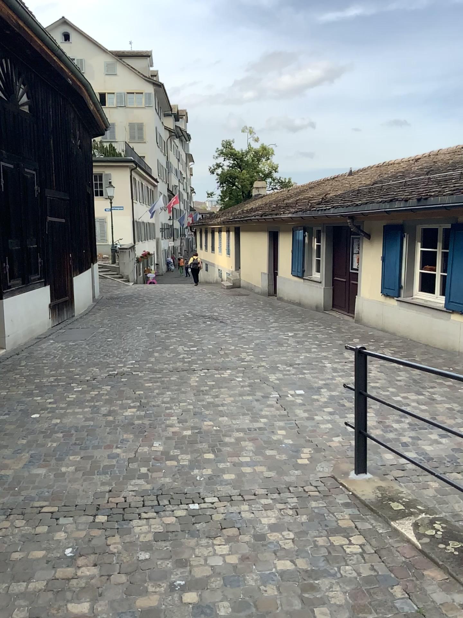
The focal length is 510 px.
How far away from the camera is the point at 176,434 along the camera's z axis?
15.3ft

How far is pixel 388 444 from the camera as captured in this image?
4559 mm

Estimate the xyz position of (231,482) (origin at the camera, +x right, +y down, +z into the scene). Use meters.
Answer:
(0.01, 1.33, 3.77)

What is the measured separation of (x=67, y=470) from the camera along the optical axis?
12.8 ft

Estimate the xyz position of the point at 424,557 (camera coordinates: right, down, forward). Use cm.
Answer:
(105, 139, 279)

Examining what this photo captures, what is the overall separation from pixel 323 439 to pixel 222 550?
205 cm

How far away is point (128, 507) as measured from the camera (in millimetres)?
3379

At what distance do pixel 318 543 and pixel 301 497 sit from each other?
61 centimetres

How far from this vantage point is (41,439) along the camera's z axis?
4.51 metres

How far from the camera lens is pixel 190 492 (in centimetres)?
361

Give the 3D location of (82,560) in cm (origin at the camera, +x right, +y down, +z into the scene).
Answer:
(-80, 139, 277)

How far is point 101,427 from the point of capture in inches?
189

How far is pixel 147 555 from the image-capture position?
2818 millimetres

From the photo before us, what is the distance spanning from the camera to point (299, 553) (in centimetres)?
284
